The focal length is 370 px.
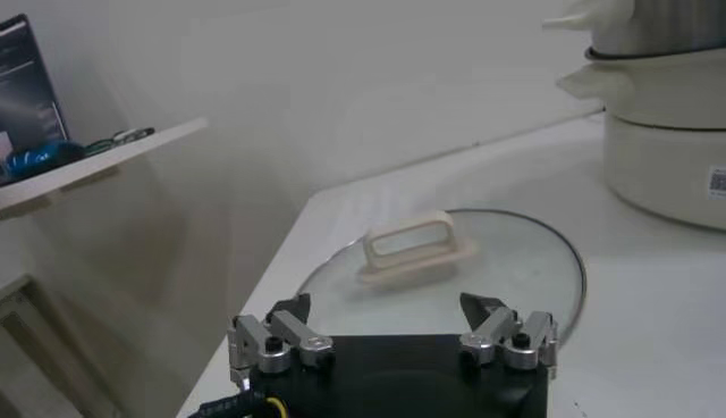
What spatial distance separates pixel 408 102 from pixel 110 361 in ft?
3.546

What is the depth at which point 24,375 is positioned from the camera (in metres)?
0.938

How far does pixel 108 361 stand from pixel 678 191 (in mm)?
1315

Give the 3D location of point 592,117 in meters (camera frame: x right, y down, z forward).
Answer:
(0.392, -0.164, 0.640)

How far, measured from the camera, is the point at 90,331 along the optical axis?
1.005m

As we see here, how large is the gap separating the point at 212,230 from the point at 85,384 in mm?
701

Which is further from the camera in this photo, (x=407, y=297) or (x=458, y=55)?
(x=458, y=55)

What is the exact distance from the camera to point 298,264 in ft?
1.617

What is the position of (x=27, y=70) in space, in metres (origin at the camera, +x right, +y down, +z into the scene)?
(-0.588, -0.245, 0.641)

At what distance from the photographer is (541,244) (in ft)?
1.187

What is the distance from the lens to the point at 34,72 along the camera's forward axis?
2.098 ft

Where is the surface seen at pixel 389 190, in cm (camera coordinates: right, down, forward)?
(3.9, -3.8, 63.5)

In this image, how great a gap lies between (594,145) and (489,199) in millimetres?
192

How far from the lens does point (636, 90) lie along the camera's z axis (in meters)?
0.302

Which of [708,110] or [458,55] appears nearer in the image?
[708,110]

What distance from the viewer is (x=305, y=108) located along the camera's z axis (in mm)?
700

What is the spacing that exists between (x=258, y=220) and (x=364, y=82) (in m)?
0.370

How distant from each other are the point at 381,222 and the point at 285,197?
31.9cm

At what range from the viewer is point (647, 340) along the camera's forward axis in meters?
0.237

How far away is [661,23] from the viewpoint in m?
0.266

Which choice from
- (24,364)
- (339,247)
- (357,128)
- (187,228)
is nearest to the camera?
(339,247)

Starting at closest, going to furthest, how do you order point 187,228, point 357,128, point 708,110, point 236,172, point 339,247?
point 708,110 → point 339,247 → point 357,128 → point 236,172 → point 187,228

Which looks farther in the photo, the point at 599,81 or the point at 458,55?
the point at 458,55
